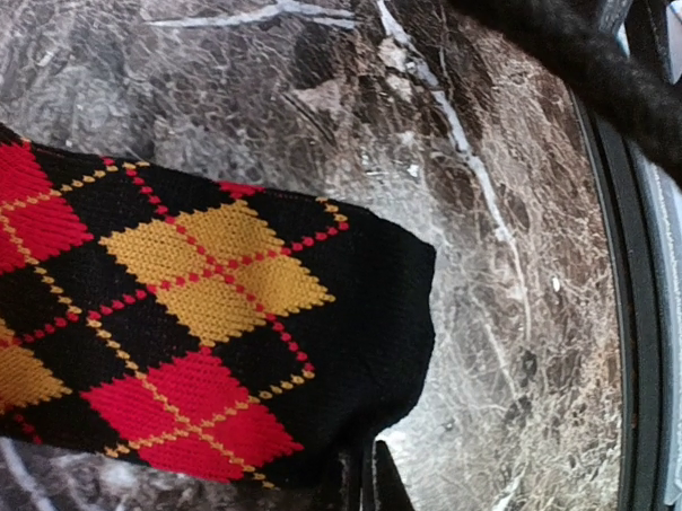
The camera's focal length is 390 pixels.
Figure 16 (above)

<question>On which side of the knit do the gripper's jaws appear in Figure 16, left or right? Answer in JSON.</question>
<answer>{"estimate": "right"}</answer>
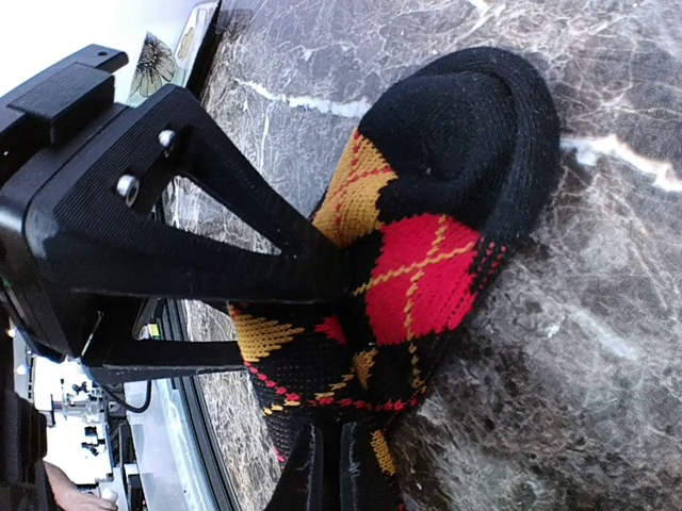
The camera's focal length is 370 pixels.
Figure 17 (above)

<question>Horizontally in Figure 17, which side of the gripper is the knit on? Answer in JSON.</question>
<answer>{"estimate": "right"}</answer>
